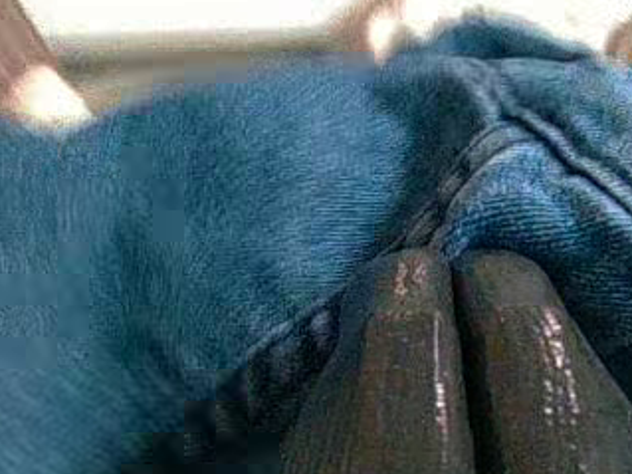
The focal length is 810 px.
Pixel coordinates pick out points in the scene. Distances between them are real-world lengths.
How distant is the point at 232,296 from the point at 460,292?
0.03m

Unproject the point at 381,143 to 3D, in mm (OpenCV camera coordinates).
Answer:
(9, -13, 113)

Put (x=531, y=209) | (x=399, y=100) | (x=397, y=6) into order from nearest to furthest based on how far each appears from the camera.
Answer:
(x=531, y=209) → (x=399, y=100) → (x=397, y=6)

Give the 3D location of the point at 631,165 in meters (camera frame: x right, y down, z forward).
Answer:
(0.037, -0.008, 0.092)

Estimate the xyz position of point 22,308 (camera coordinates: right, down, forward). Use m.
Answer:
(-0.037, 0.009, 0.105)

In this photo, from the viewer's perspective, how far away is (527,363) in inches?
2.66

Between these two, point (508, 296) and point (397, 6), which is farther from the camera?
point (397, 6)

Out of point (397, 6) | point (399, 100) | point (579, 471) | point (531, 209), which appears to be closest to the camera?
point (579, 471)

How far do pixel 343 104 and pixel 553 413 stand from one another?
69mm

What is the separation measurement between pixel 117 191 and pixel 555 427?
73 mm

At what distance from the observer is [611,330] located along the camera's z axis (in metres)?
0.09

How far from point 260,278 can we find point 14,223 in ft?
0.12

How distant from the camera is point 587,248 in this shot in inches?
3.52

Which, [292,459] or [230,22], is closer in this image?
[292,459]

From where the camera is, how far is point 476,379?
7.1 cm

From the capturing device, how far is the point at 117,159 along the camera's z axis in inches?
4.68

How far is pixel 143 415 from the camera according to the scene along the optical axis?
3.80 inches

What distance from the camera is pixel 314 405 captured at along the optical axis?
67mm

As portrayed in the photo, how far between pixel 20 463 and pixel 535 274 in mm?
61

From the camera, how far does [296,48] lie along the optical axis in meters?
0.42

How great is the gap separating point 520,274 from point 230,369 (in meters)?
0.04

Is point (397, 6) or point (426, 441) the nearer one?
point (426, 441)

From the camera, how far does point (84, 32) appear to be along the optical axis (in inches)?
16.53
